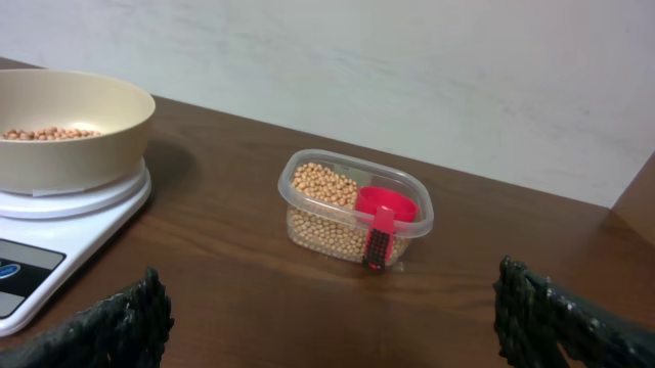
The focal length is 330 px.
Operator: Up-down offset from the TCP line to the bowl at pixel (72, 100), per the wrist camera? Report lengths in millimeters.
Robot: 4 mm up.
Operator: How far apart are the fingertips and the scoop at pixel (372, 200)? Report lengths in millimeters.
Robot: About 275 mm.
Operator: How far should you strafe to line up with the small white digital scale at pixel (55, 226)? Report lengths in millimeters.
Robot: 228 mm left.
Operator: Is the gripper more to the left than the bowl at pixel (72, 100) is?
Robot: No.
